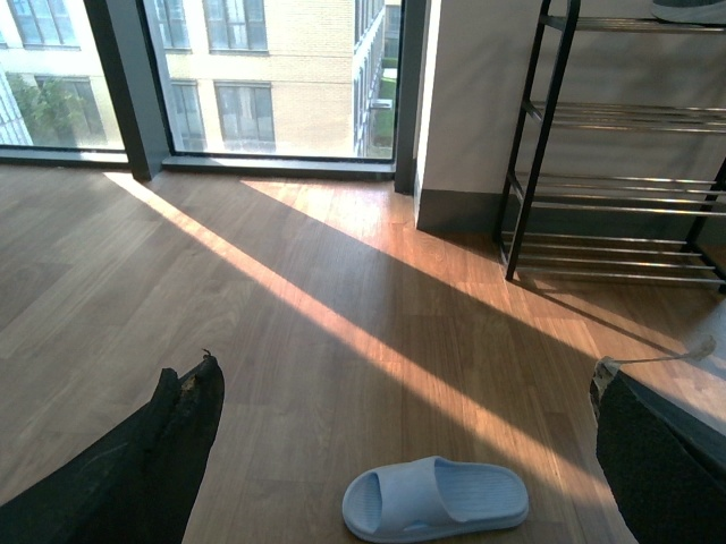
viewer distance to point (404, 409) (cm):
71.7
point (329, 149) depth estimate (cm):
153.7
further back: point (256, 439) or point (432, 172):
point (432, 172)
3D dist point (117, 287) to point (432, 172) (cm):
79.1
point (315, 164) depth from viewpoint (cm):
153.0
